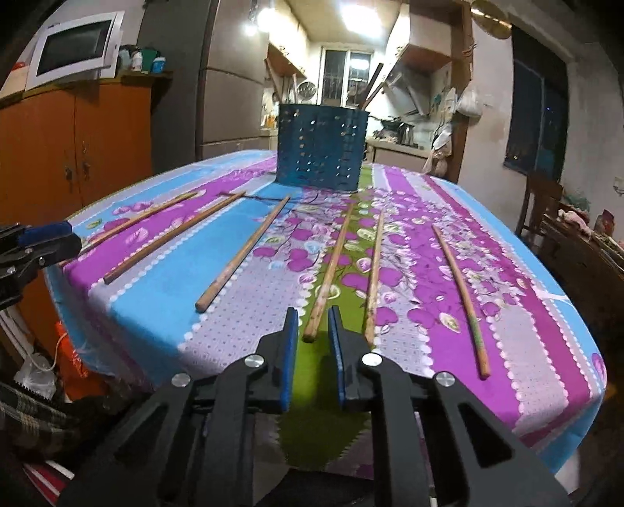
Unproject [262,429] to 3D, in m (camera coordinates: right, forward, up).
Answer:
(-0.023, 0.086, -0.077)

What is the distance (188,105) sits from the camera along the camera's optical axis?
2.555 ft

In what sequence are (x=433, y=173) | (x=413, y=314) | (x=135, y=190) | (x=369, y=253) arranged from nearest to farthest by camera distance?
(x=413, y=314)
(x=369, y=253)
(x=135, y=190)
(x=433, y=173)

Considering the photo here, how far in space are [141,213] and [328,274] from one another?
271 mm

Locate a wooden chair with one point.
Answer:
(540, 207)

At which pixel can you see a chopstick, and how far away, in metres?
(328,273), 0.181 metres

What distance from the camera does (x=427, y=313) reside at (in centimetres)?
15.2

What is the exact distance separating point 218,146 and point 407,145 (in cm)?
164.1

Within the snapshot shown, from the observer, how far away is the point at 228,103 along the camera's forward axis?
35.99 inches

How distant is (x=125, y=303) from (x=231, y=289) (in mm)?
83

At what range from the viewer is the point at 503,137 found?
110.2cm

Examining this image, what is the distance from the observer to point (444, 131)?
130.0cm

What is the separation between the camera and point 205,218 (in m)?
0.256

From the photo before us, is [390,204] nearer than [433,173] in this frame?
Yes

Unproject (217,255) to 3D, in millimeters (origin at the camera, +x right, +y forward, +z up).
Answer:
(-82, 193, 3)

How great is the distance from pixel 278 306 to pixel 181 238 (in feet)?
0.443

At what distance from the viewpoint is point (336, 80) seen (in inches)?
114.06

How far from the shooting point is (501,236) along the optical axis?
1.029 ft

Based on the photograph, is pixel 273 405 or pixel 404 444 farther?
pixel 273 405
